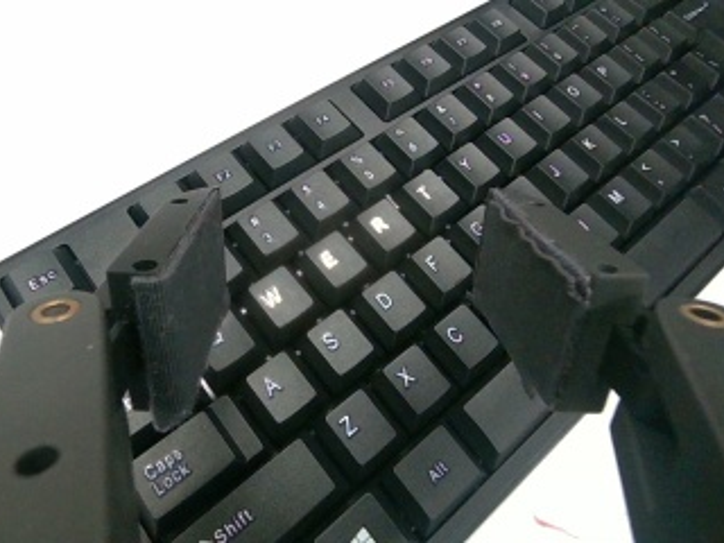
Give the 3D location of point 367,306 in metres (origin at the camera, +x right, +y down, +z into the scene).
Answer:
(0.001, 0.009, 0.132)

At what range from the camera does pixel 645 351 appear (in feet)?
0.23

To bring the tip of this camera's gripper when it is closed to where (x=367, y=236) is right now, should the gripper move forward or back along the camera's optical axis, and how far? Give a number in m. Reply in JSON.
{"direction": "forward", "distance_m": 0.034}

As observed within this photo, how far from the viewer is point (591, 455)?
0.475 ft

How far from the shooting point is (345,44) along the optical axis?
206 millimetres

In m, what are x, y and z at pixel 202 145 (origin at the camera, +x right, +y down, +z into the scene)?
(-0.057, -0.045, 0.170)

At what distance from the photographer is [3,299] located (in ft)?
0.39

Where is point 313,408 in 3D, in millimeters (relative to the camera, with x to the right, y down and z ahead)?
(-12, 34, 120)

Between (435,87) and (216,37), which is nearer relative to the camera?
(435,87)

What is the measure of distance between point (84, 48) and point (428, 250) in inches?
6.10

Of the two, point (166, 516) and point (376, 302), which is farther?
point (376, 302)

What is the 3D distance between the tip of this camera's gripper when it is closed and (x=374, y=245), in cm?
3.4

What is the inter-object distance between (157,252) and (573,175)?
13.5 cm

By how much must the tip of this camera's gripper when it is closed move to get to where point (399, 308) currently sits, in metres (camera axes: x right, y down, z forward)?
(0.015, 0.015, 0.025)

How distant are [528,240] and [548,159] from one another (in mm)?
94

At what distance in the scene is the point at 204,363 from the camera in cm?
9.2

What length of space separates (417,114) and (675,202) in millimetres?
91

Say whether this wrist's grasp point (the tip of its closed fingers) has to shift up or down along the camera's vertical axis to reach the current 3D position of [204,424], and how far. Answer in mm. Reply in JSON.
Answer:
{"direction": "down", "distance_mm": 40}

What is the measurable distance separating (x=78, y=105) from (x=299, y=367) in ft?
0.42

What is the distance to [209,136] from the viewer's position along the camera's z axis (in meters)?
0.17

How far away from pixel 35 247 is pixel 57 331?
76 millimetres

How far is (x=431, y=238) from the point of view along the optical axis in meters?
0.15

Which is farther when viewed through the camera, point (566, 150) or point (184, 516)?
point (566, 150)

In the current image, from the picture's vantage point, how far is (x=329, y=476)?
11.3 cm

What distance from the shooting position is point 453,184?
15.8cm

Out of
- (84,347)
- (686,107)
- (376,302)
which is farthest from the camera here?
(686,107)

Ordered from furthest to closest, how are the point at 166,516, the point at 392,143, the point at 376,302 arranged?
the point at 392,143 > the point at 376,302 > the point at 166,516
